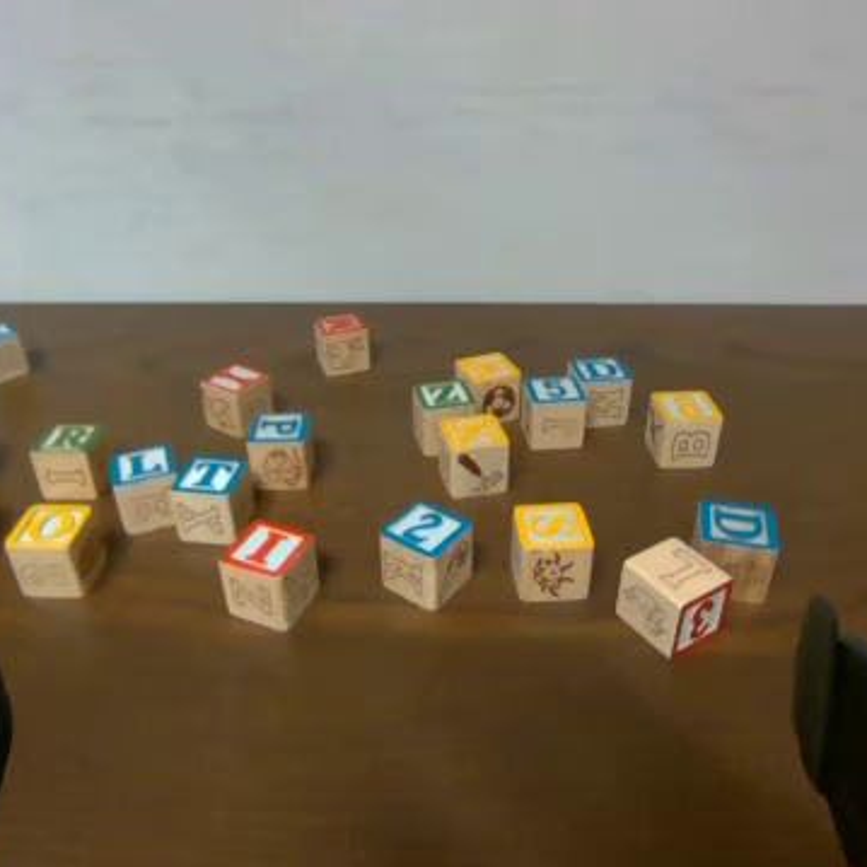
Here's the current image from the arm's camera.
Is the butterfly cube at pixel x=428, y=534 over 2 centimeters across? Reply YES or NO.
YES
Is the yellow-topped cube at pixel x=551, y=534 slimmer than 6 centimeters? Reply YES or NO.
YES
